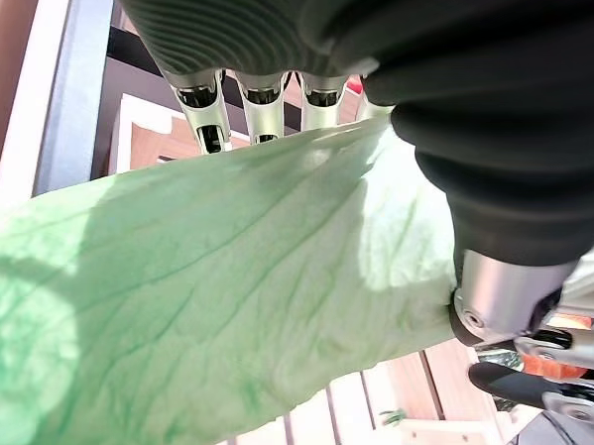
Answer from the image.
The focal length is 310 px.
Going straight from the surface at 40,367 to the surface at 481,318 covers 14.5 centimeters.
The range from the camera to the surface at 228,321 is 11.7 centimeters.
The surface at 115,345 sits 10.9 centimeters from the camera.
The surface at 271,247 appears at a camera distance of 13.1 centimeters.
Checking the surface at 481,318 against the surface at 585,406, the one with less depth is the surface at 481,318.
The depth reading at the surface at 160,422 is 10.5 centimeters.
